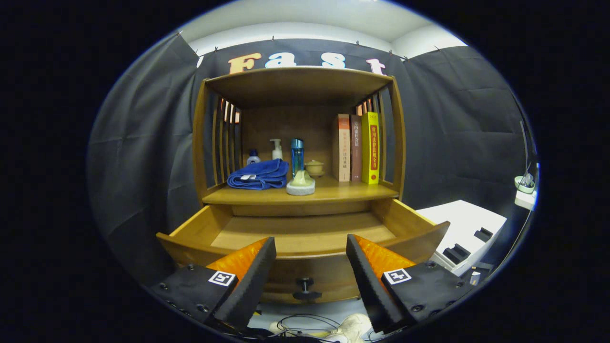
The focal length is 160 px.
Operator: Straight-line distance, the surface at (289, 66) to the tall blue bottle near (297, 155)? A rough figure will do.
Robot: I'd say 16 inches.
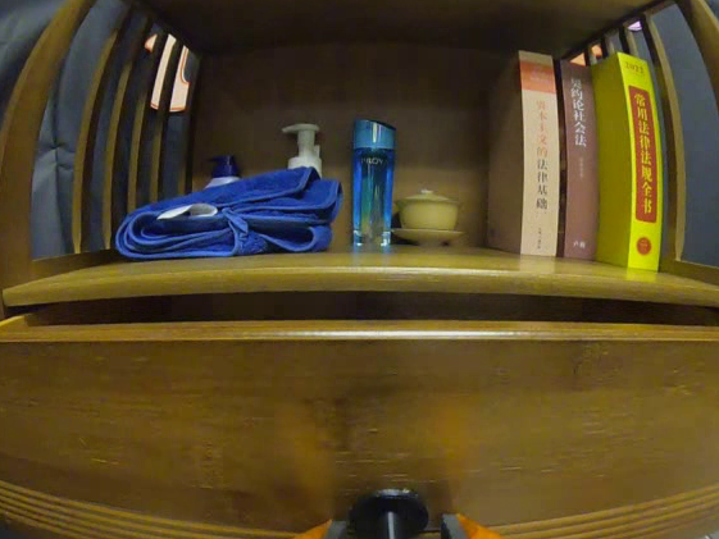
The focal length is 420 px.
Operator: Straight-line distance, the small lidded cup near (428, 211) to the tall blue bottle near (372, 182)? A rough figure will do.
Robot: I'd say 3 inches.
